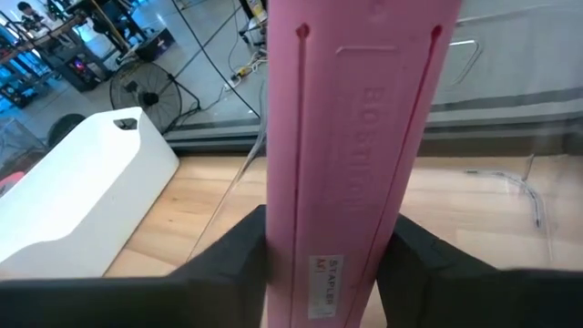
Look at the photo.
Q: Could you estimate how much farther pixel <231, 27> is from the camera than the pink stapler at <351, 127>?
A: Approx. 347.6cm.
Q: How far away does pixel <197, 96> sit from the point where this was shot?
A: Approx. 266.7cm.
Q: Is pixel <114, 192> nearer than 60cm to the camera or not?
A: Yes.
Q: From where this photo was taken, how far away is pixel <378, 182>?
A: Approx. 7.0cm.
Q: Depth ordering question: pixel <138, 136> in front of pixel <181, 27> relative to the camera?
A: Yes.
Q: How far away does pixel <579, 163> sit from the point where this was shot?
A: Approx. 18.3cm.
